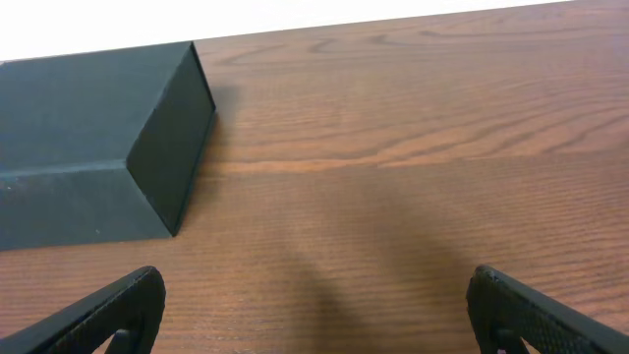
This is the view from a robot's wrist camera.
| end effector lateral offset to the eclipse box @ (108, 117) | left: 15.2 centimeters |
| the eclipse box @ (108, 117) height off gripper centerline, wrist view | up: 1.3 centimeters |
| the eclipse box @ (108, 117) forward separation from fingertips along the tool axis | 15.9 centimeters |
